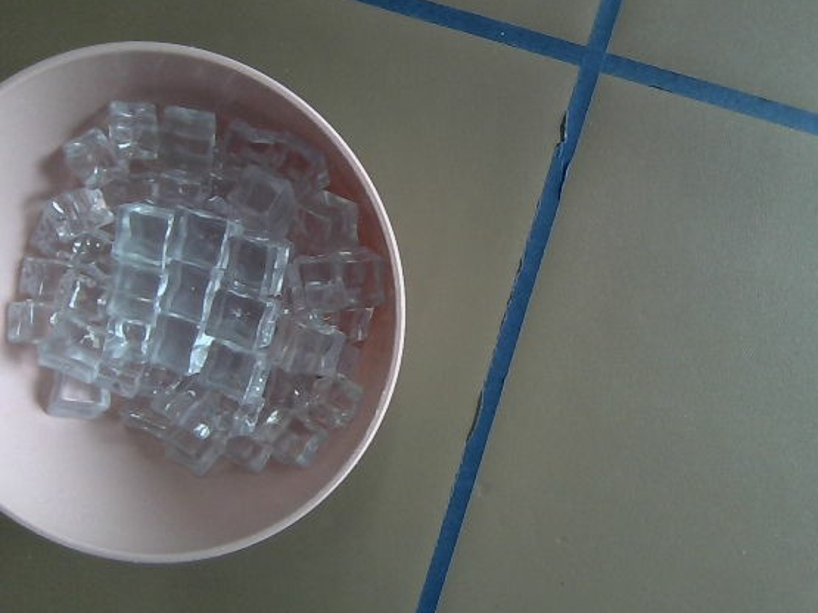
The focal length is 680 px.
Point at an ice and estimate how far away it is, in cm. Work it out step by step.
Pixel: (133, 120)
Opposite edges: (133, 102), (133, 158)
Span in pixels = 158 - 102 = 56 px
Real span ≈ 2.4 cm
Depth = focal length * real span / span in pixels = 680 * 2.4 / 56 = 29.1 cm
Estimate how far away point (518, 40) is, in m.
0.344
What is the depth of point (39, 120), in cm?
28.2
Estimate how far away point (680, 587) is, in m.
0.363
